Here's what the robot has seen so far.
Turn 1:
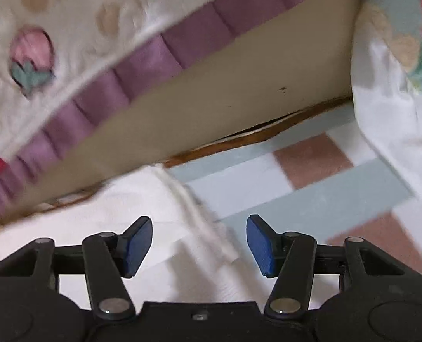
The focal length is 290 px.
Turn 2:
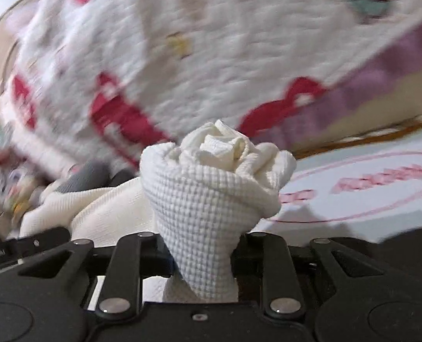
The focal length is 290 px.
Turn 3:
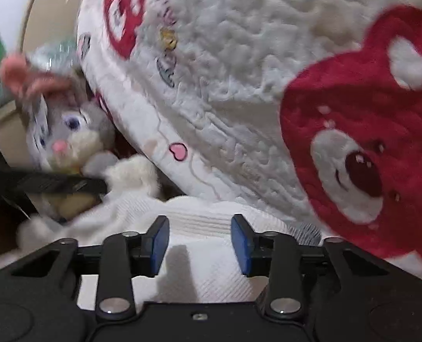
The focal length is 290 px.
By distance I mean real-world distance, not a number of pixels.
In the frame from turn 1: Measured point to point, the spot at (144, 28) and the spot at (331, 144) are 22.2 centimeters apart.
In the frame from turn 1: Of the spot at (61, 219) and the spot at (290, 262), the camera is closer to the spot at (290, 262).
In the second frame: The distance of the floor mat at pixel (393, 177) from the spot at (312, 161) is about 15.1 centimeters.
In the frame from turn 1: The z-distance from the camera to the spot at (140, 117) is 32.4 centimeters.
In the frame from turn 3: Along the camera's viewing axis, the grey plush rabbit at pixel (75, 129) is 57.4 centimeters out.
